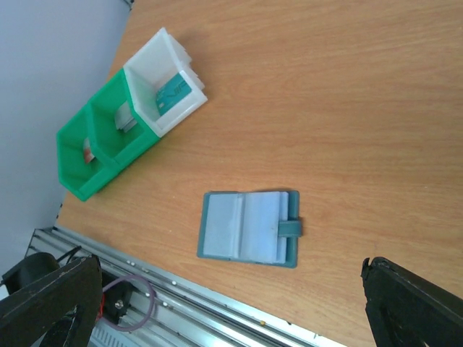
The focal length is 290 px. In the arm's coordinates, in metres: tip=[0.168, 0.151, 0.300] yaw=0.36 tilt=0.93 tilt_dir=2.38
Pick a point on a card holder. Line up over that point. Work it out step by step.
Card holder: pixel (249, 228)
Where the gripper would land: (359, 274)
Gap right in the image ~ -0.136 m
Gap up in the image ~ 0.064 m
Image right, in the arm's axes = (cos(yaw), sin(yaw)) = (cos(0.36), sin(0.36)) = (0.936, 0.352)
Image up, in the arm's axes = (-sin(yaw), cos(yaw)) = (-0.352, 0.936)
Move = gap right * image right + gap up * image up = -0.136 * (0.936, 0.352) + 0.064 * (-0.352, 0.936) = (-0.150, 0.012) m
Goal = tip + move = (0.168, 0.151) + (-0.150, 0.012) = (0.018, 0.163) m
Length of the move = sqrt((-0.150)**2 + 0.012**2) = 0.150 m
Lined up already (within 0.02 m)? 0.150 >= 0.02, so no
